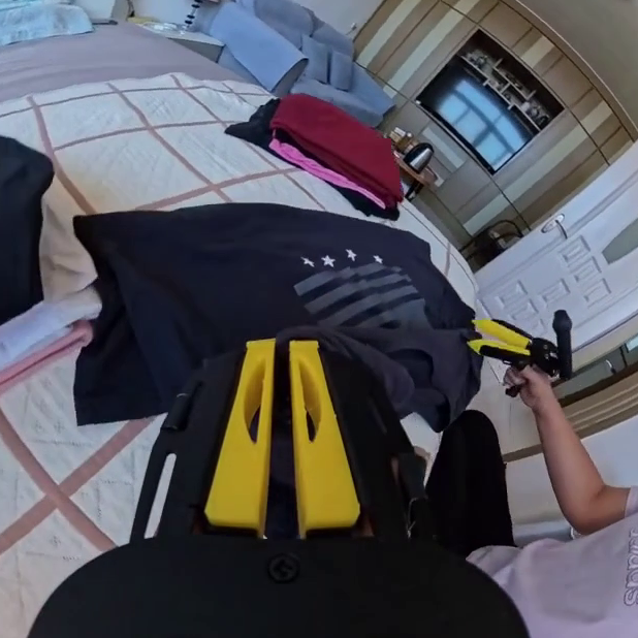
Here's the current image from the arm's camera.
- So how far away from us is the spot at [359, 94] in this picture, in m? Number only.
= 2.609
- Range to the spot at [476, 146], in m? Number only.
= 2.799
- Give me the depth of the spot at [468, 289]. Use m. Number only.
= 0.722
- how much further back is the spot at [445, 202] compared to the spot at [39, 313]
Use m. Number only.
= 3.084
